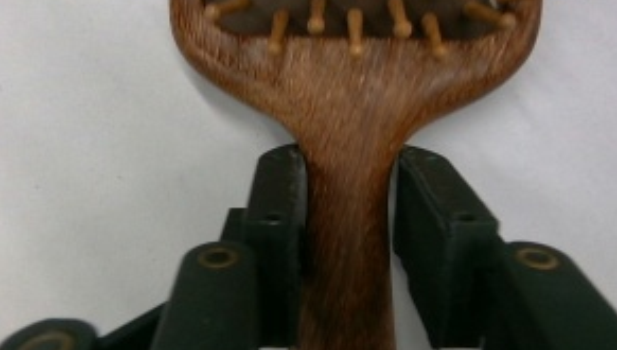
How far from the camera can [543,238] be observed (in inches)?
4.42

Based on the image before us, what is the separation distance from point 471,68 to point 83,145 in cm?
9.2

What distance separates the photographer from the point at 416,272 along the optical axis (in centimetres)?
8.3

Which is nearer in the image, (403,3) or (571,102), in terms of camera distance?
(403,3)

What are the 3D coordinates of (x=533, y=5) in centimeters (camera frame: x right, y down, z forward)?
(4.3, -3.3, 8.7)

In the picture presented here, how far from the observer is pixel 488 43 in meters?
0.088

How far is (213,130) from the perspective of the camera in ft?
0.373

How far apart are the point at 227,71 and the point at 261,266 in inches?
1.55

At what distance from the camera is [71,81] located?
114mm

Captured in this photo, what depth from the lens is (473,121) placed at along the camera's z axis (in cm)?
11.4

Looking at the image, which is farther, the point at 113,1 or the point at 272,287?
the point at 113,1

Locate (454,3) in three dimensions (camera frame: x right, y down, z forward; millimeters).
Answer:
(28, -33, 86)

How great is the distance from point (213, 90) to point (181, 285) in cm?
6.3

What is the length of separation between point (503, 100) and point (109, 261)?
0.105 metres

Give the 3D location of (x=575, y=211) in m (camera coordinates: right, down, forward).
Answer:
(0.065, 0.009, 0.112)

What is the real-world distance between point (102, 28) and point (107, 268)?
6.0cm

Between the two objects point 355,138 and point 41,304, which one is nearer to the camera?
point 355,138

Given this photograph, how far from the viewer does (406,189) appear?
0.086 metres

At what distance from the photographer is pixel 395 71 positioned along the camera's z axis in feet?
0.289

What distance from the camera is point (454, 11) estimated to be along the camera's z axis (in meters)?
0.087
